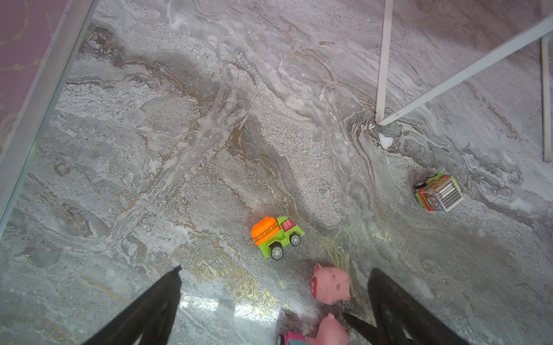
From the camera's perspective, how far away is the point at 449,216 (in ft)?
0.851

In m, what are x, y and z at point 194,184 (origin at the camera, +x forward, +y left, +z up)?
(0.216, 0.089, -0.015)

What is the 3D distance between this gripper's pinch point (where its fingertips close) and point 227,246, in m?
0.133

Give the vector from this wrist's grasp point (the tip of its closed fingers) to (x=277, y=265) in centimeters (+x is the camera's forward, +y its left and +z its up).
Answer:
(12.4, -0.3, -5.2)

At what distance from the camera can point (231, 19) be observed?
0.246 meters

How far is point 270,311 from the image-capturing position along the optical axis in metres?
0.212

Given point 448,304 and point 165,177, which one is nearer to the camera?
point 165,177

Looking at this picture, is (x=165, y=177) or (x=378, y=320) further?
(x=165, y=177)

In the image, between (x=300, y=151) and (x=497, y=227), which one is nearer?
(x=300, y=151)

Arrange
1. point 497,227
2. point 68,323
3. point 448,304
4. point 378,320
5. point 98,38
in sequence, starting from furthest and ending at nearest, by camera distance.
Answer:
1. point 497,227
2. point 448,304
3. point 98,38
4. point 68,323
5. point 378,320

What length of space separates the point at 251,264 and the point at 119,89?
0.769 feet

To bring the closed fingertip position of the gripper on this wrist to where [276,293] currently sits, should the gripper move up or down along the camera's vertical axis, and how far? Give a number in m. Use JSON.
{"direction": "down", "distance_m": 0.079}

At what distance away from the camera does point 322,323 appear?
20.8 centimetres

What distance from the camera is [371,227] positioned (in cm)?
24.1

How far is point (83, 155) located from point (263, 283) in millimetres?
230

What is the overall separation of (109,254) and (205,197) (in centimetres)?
10.5

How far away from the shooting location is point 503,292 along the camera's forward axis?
0.258 meters

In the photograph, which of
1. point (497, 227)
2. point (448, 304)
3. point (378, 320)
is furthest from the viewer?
point (497, 227)

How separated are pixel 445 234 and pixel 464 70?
0.200 metres

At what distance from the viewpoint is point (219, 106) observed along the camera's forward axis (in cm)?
23.1

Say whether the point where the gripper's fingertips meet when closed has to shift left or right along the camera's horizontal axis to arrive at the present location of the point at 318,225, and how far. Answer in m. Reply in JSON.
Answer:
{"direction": "right", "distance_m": 0.052}

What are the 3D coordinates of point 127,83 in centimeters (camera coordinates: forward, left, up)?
(21.8, 16.5, 9.0)

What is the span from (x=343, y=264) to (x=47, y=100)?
367 millimetres

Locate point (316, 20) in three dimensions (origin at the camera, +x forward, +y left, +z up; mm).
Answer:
(264, -57, 190)

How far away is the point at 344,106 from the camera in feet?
0.838

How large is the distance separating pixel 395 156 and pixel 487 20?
28.5 centimetres

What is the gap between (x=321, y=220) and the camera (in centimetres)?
23.3
